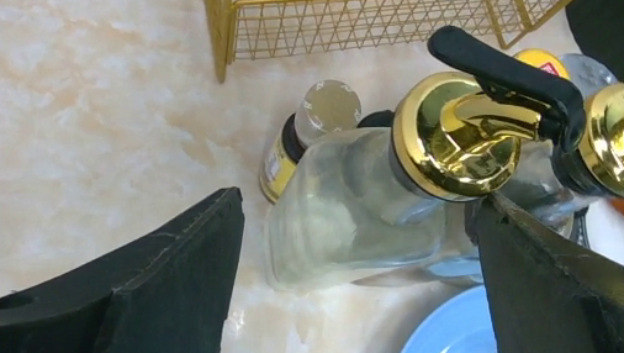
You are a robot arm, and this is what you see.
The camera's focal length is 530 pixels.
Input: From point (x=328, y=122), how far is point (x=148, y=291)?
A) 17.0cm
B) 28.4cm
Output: A
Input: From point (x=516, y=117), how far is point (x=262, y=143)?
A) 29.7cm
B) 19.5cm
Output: A
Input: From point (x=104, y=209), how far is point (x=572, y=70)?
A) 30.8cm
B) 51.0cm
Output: A
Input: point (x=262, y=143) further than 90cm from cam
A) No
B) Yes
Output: A
